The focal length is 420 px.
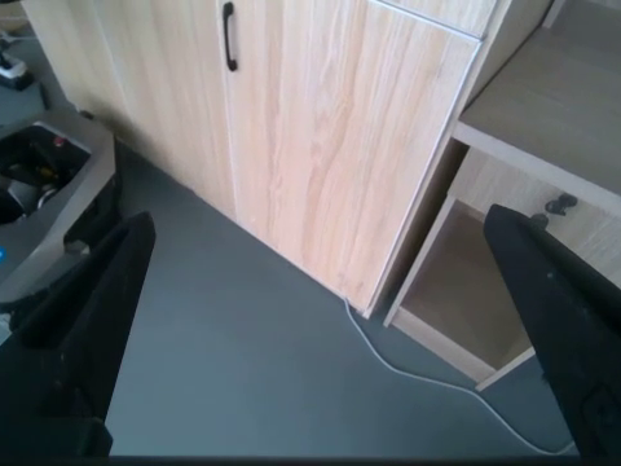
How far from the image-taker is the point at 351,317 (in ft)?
3.843

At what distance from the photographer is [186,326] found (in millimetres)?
1097

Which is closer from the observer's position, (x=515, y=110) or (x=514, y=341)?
(x=515, y=110)

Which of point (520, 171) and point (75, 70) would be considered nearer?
point (520, 171)

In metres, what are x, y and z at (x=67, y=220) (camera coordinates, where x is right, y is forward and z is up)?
(-0.587, 1.006, 0.029)

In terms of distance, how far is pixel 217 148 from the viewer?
1.004 meters

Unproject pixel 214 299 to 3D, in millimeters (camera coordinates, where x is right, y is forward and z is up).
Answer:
(-259, 1149, -182)

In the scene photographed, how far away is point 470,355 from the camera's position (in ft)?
3.397

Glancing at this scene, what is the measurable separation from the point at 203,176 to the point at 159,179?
1.003ft

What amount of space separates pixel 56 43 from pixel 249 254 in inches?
30.77

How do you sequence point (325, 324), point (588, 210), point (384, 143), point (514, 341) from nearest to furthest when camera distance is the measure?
point (588, 210) < point (384, 143) < point (514, 341) < point (325, 324)

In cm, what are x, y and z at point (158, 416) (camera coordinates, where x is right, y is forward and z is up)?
(-35.3, 97.2, -42.7)

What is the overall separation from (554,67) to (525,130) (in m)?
0.174

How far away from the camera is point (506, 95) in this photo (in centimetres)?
66.0

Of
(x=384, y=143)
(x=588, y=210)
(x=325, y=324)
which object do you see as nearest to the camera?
(x=588, y=210)

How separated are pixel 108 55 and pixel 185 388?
0.832 meters

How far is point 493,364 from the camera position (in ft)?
3.324

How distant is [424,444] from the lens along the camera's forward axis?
102.3 centimetres

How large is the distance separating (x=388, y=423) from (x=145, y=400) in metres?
0.580

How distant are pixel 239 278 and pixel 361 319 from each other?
35.0 cm

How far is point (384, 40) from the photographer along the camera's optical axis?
60.7 cm

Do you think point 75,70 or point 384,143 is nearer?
point 384,143

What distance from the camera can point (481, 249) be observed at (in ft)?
3.854
